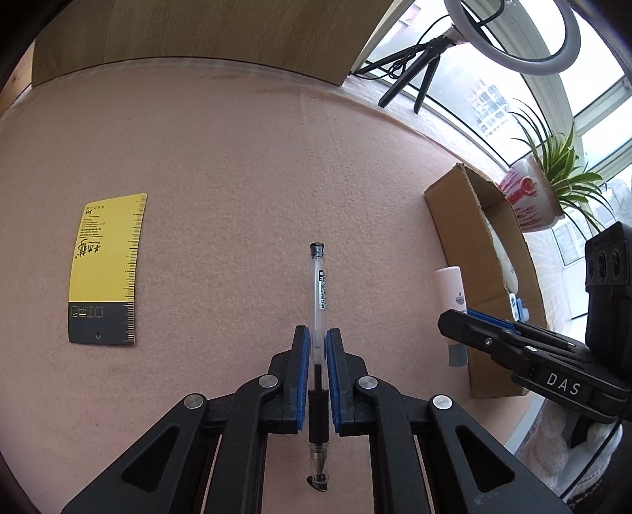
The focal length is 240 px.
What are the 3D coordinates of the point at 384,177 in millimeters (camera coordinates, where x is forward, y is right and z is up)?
(246, 73, 101)

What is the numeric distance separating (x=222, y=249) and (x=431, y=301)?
7.25 inches

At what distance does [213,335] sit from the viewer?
4.90 inches

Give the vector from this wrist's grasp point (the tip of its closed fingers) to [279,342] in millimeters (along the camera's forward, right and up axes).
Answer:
(9, -23, -9)

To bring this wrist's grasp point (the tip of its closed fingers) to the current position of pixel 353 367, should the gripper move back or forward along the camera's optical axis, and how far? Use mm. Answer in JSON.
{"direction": "back", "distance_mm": 39}

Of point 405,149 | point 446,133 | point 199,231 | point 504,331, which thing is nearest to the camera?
point 504,331

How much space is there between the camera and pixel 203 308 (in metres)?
0.127

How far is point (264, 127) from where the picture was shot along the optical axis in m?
0.197

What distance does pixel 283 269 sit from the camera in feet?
0.517

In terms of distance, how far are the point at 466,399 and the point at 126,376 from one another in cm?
28.8

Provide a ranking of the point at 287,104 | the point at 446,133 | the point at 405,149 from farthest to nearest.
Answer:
the point at 446,133, the point at 405,149, the point at 287,104

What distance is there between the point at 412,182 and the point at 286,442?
294mm

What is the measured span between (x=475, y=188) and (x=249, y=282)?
0.308 meters

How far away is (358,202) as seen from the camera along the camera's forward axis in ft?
0.695

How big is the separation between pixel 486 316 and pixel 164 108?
32.6cm

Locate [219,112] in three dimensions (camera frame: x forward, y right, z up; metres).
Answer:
(0.181, -0.093, 0.149)

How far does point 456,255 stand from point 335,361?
0.204m

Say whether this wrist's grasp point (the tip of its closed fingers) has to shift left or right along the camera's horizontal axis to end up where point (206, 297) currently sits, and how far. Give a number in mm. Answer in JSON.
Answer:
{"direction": "left", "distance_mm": 64}

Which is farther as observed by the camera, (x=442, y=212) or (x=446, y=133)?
(x=446, y=133)

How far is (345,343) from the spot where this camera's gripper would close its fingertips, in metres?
0.037

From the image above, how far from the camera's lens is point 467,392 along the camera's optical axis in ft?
0.643

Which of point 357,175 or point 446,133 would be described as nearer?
point 357,175

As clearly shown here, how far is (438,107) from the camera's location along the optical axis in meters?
0.493

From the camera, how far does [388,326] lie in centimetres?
17.9

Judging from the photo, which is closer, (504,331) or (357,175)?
(504,331)

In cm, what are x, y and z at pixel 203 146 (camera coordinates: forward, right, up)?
(16.2, -9.2, 9.9)

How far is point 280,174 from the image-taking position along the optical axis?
184mm
